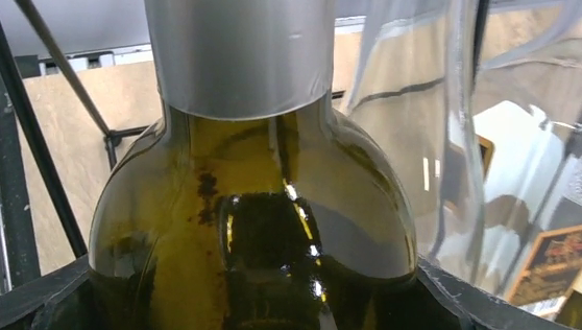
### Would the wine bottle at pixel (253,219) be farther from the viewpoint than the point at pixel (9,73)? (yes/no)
no

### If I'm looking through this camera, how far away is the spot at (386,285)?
9.5 cm

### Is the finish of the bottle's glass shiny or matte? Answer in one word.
Shiny

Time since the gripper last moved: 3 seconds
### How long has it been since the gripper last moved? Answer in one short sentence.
It has been 3 seconds since the gripper last moved.

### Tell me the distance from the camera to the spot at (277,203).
8.2 cm

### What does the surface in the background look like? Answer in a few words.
Light brown, like wood

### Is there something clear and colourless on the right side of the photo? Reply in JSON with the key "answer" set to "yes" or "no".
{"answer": "yes"}

